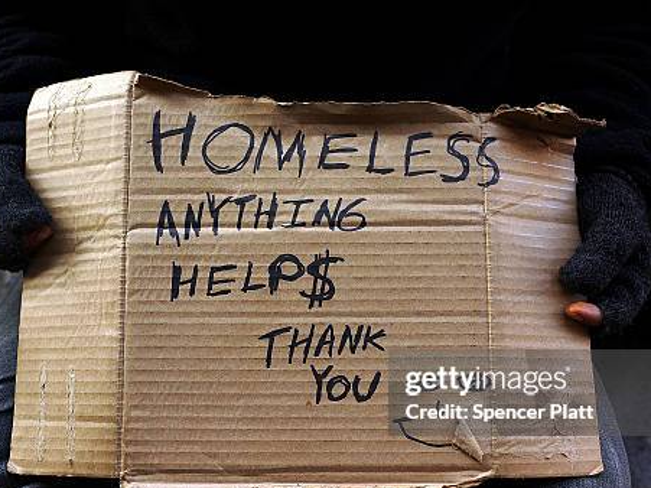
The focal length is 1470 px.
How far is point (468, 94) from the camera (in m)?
1.366
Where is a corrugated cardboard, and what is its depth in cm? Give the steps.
Position in the image: (212, 341)
Edge pixels: (22, 324), (572, 250)
Size in pixels = √((572 − 22)² + (324 − 250)²) = 555 px
Actual size ≈ 43.5 cm
Distance from the camera = focal length × actual size ÷ size in pixels = 1470 × 43.5 ÷ 555 = 115.2 cm
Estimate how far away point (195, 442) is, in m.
1.139
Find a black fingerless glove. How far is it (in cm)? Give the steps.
Position in the image: (611, 249)
Edge pixels: (608, 173), (615, 331)
Size in pixels = √((615 − 608)² + (331 − 173)²) = 158 px
Actual size ≈ 12.6 cm
Distance from the camera = focal length × actual size ÷ size in pixels = 1470 × 12.6 ÷ 158 = 117.2 cm
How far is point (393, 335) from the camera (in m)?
1.147
